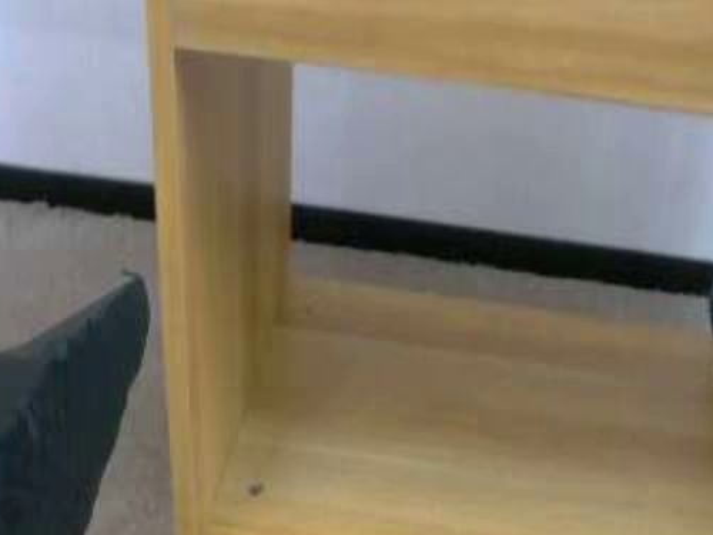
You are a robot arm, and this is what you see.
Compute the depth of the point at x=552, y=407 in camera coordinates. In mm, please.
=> 711 mm.
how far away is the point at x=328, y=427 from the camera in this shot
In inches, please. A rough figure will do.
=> 26 in.
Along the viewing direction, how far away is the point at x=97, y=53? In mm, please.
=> 1089 mm.
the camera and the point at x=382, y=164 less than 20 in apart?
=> No.
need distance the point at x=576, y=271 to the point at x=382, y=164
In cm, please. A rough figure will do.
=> 34 cm.
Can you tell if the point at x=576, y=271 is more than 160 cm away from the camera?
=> No.
